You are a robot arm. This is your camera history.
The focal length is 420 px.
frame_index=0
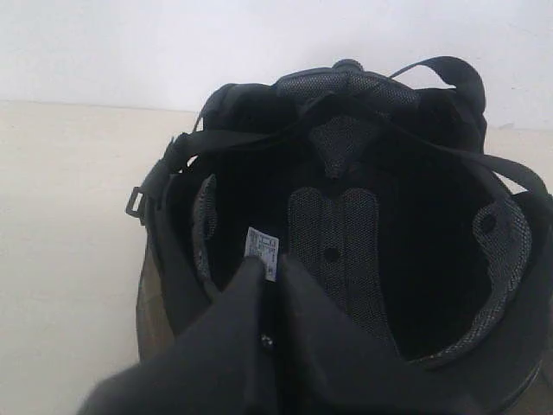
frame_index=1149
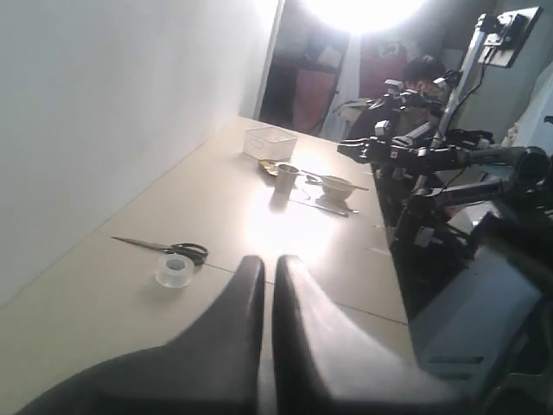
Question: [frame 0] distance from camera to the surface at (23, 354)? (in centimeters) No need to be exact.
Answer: Relative to the camera, the surface at (23, 354) sits at a depth of 32 centimeters.

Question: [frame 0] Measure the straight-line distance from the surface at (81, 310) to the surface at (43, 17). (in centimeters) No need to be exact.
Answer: Measured point to point, the surface at (81, 310) and the surface at (43, 17) are 47 centimeters apart.

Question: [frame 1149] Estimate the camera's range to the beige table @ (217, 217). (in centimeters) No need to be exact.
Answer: The camera is separated from the beige table @ (217, 217) by 114 centimeters.

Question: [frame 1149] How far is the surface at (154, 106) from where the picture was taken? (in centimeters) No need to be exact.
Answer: The distance between the lens and the surface at (154, 106) is 111 centimeters.

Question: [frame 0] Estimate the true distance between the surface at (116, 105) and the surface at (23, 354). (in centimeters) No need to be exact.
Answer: A straight line from the surface at (116, 105) to the surface at (23, 354) would be 48 centimeters long.

